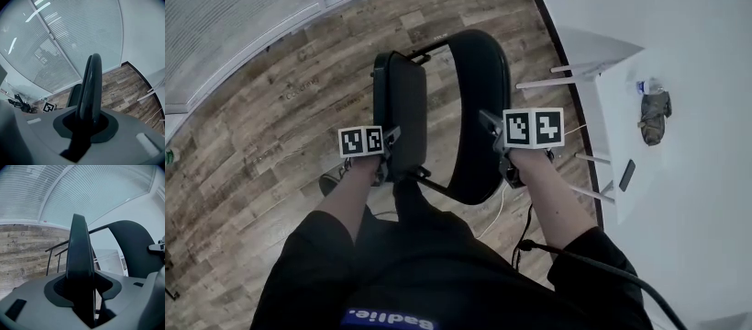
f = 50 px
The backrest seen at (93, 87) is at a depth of 70 millimetres.
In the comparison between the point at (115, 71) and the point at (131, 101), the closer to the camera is the point at (131, 101).
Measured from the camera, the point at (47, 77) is 1035 millimetres away.
